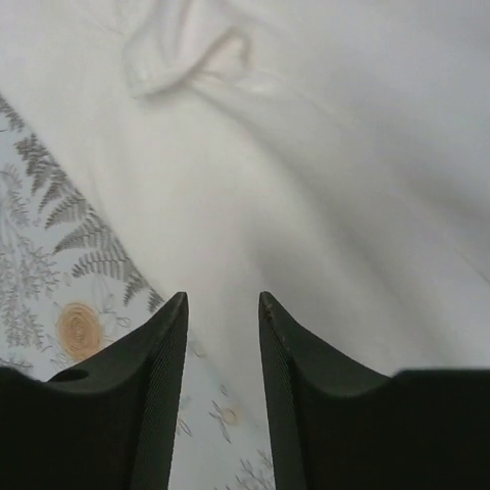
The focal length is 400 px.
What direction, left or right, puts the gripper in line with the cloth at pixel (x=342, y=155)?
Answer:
right
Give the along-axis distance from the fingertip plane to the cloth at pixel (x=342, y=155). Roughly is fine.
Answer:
6 cm
